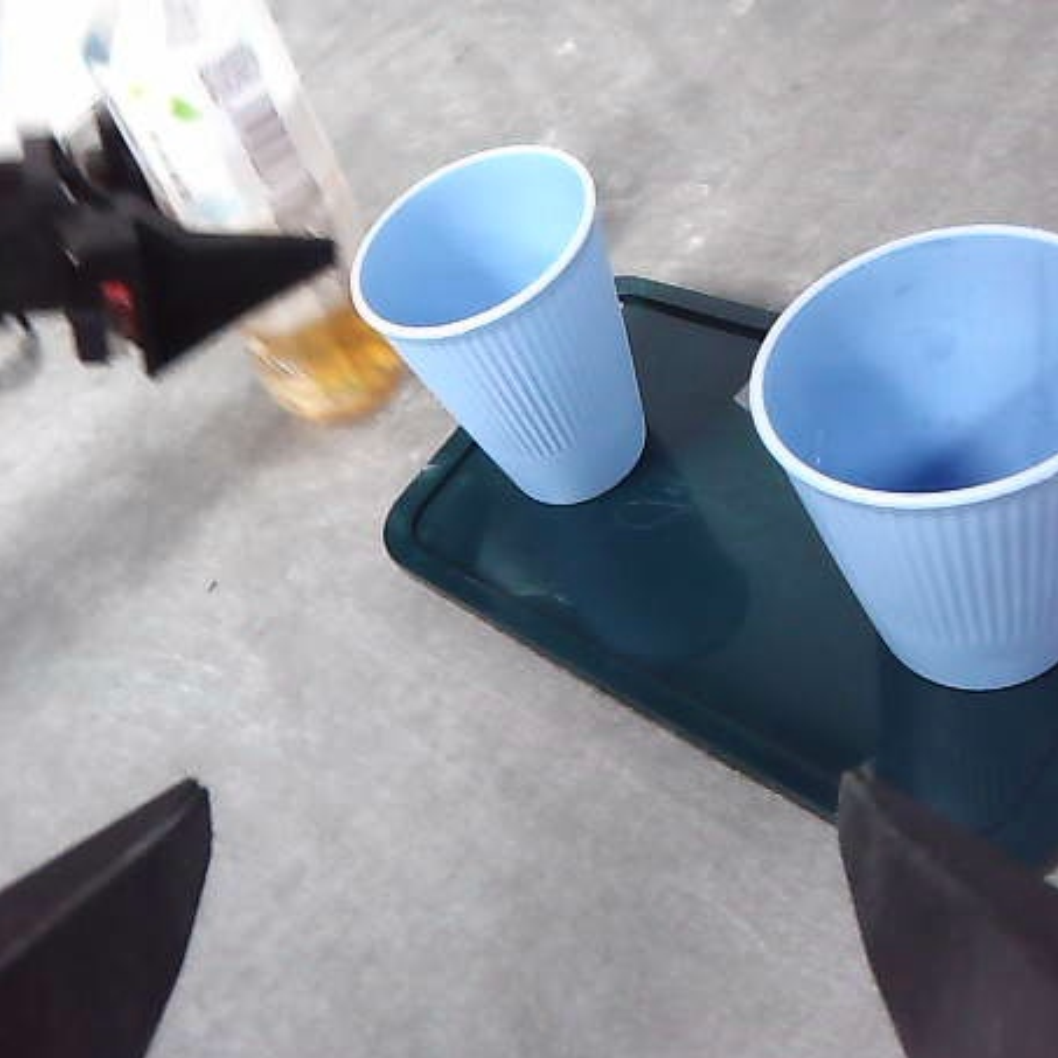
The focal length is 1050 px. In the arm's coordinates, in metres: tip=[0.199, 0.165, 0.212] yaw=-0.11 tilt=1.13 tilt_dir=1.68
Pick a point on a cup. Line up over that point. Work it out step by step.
Cup: pixel (947, 391)
Going straight down, the gripper lands: below the picture
Offset right in the picture ≈ 0.074 m
Offset up in the picture ≈ 0.166 m
Picture right, in the arm's axes = (cos(yaw), sin(yaw)) = (cos(-0.11), sin(-0.11)) = (0.994, -0.110)
Picture up, in the arm's axes = (-sin(yaw), cos(yaw)) = (0.110, 0.994)
Move = offset right × picture right + offset up × picture up = 0.074 × (0.994, -0.110) + 0.166 × (0.110, 0.994) = (0.092, 0.157) m
Target = tip + move = (0.199, 0.165) + (0.092, 0.157) = (0.291, 0.322) m
Length of the move = √(0.092² + 0.157²) = 0.182 m
Lined up before the move (within 0.02 m)? 0.182 ≥ 0.02, so no
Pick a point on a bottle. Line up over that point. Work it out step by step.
Bottle: pixel (199, 80)
Going straight down, the gripper lands: below the picture
Offset right in the picture ≈ -0.117 m
Offset up in the picture ≈ 0.287 m
Picture right, in the arm's axes = (cos(yaw), sin(yaw)) = (cos(-0.11), sin(-0.11)) = (0.994, -0.110)
Picture up, in the arm's axes = (-sin(yaw), cos(yaw)) = (0.110, 0.994)
Move = offset right × picture right + offset up × picture up = -0.117 × (0.994, -0.110) + 0.287 × (0.110, 0.994) = (-0.085, 0.298) m
Target = tip + move = (0.199, 0.165) + (-0.085, 0.298) = (0.114, 0.463) m
Length of the move = √((-0.085)² + 0.298²) = 0.310 m
Lined up before the move (within 0.02 m)? 0.310 ≥ 0.02, so no
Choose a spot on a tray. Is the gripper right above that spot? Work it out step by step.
Tray: pixel (685, 589)
Going straight down, the gripper lands: below the picture
Offset right in the picture ≈ -0.017 m
Offset up in the picture ≈ 0.167 m
Picture right, in the arm's axes = (cos(yaw), sin(yaw)) = (cos(-0.11), sin(-0.11)) = (0.994, -0.110)
Picture up, in the arm's axes = (-sin(yaw), cos(yaw)) = (0.110, 0.994)
Move = offset right × picture right + offset up × picture up = -0.017 × (0.994, -0.110) + 0.167 × (0.110, 0.994) = (0.001, 0.168) m
Target = tip + move = (0.199, 0.165) + (0.001, 0.168) = (0.200, 0.333) m
Length of the move = √(0.001² + 0.168²) = 0.168 m
Lined up (within 0.02 m)? 0.168 ≥ 0.02, so no
